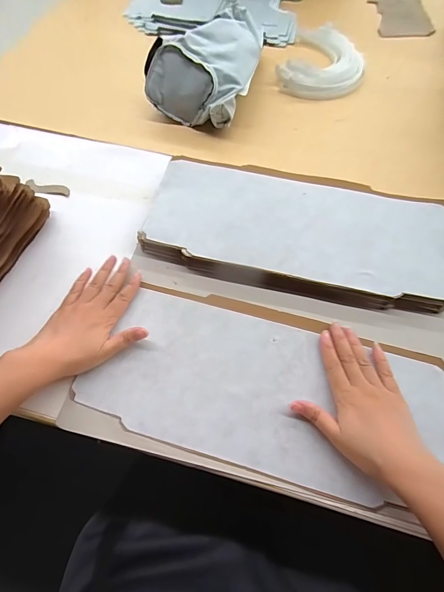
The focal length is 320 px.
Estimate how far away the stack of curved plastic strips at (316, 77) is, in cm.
68.6
